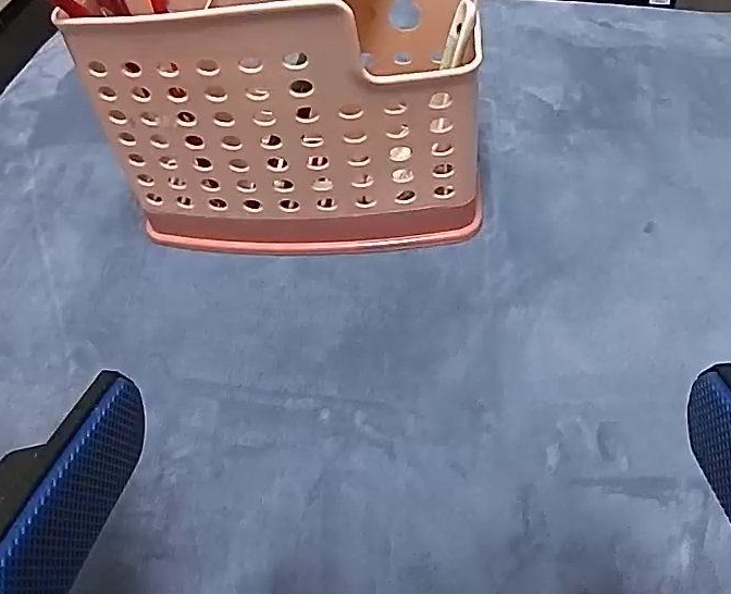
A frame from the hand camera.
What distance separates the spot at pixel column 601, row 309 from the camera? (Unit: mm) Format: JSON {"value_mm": 311}
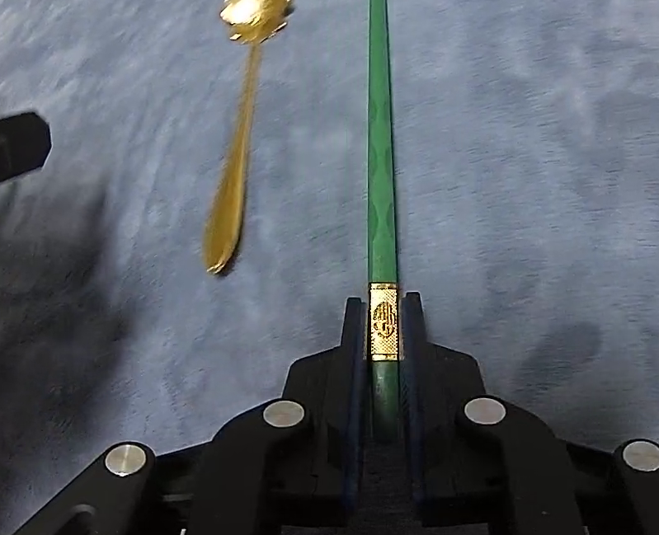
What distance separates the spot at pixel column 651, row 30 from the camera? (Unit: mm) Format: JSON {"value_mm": 143}
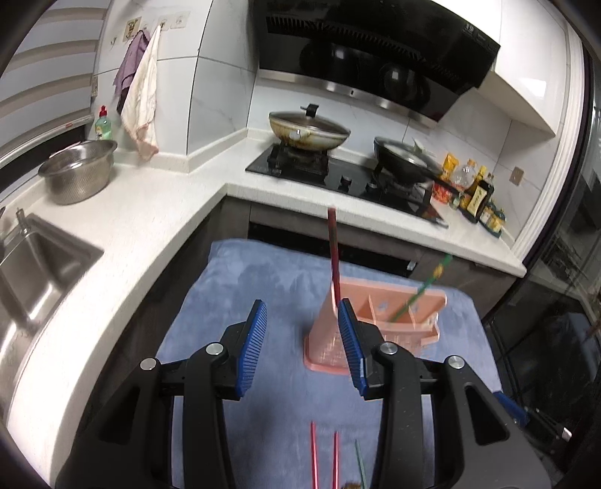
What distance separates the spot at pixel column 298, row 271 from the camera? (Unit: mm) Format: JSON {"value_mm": 487}
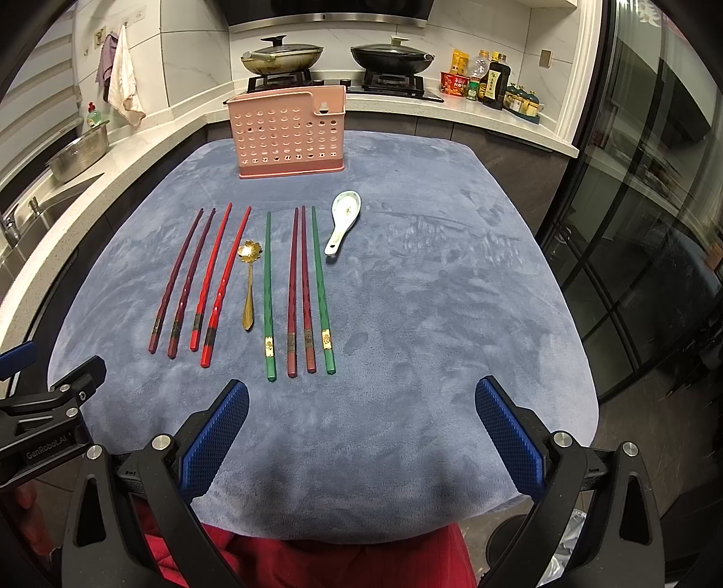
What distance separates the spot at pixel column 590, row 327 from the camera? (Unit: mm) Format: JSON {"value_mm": 821}
